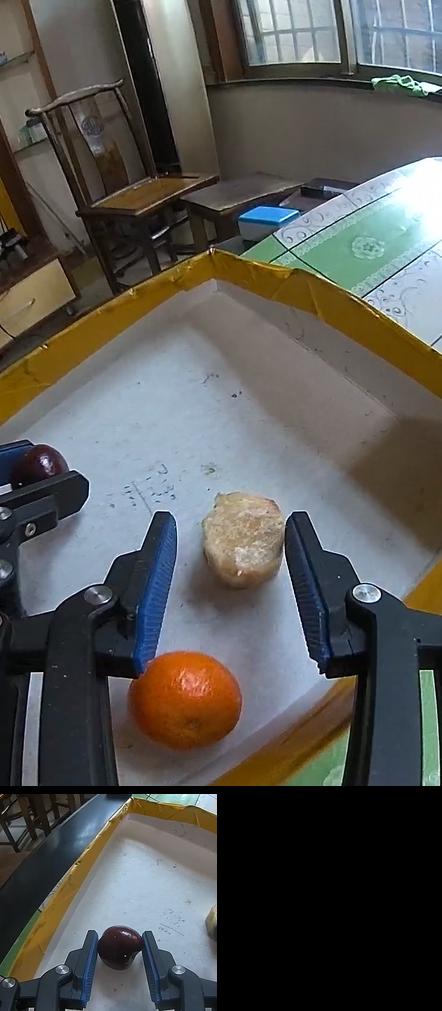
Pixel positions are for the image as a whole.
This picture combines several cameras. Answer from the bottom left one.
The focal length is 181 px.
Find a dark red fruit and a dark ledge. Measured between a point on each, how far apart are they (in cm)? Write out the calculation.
Dark red fruit: at (119, 951), depth ≈ 10.4 cm
Dark ledge: at (33, 866), depth ≈ 17.3 cm
Gap in the image plane ≈ 11.0 cm
Depth gap = 17.3 - 10.4 = 6.9 cm
Total distance = √(gap in the image plane² + depth gap²) = √(11.0² + 6.9²) = 13.0 cm
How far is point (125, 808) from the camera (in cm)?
16.5
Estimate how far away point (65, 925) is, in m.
0.13
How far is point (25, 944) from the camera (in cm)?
8.7
